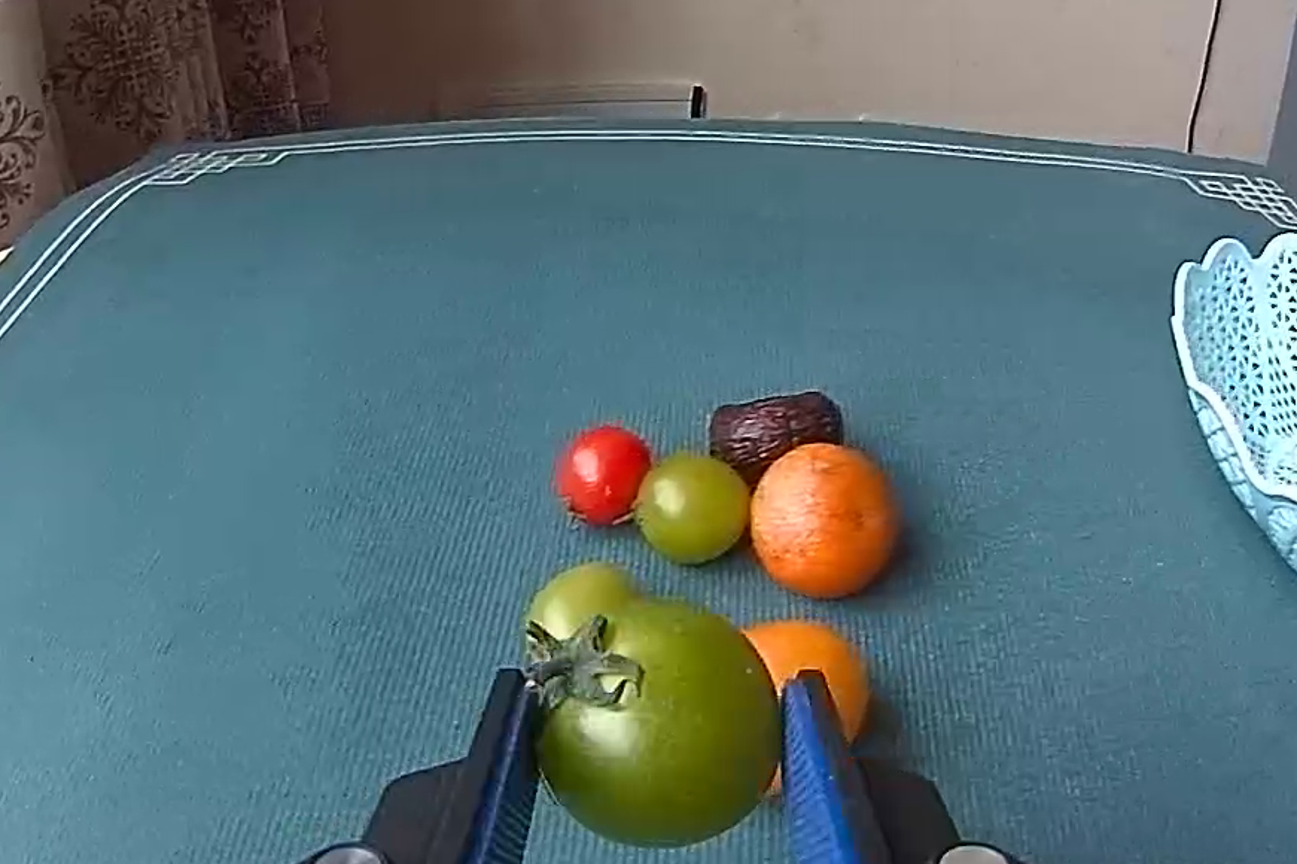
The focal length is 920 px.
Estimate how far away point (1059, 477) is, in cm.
28.6
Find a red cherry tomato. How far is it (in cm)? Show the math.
Position in the image: (600, 471)
Endpoints: (581, 519), (619, 426)
Size in pixels = sqrt((619 - 581)^2 + (519 - 426)^2) = 100 px
Real size: about 2.8 cm
Depth = focal length * real size / size in pixels = 920 * 2.8 / 100 = 25.8 cm
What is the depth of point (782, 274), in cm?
38.1
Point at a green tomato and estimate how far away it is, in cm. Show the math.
Position in the image: (691, 498)
Endpoints: (652, 467), (732, 547)
Size in pixels = sqrt((732 - 652)^2 + (547 - 467)^2) = 113 px
Real size: about 3.0 cm
Depth = focal length * real size / size in pixels = 920 * 3.0 / 113 = 24.4 cm
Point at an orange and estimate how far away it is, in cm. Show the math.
Position in the image: (824, 519)
Endpoints: (824, 444), (824, 598)
Size in pixels = 598 - 444 = 154 px
Real size: about 4.0 cm
Depth = focal length * real size / size in pixels = 920 * 4.0 / 154 = 23.9 cm
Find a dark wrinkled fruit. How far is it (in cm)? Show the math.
Position in the image: (749, 438)
Endpoints: (715, 455), (832, 401)
Size in pixels = sqrt((832 - 715)^2 + (455 - 401)^2) = 129 px
Real size: about 3.7 cm
Depth = focal length * real size / size in pixels = 920 * 3.7 / 129 = 26.4 cm
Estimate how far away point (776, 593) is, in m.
0.249
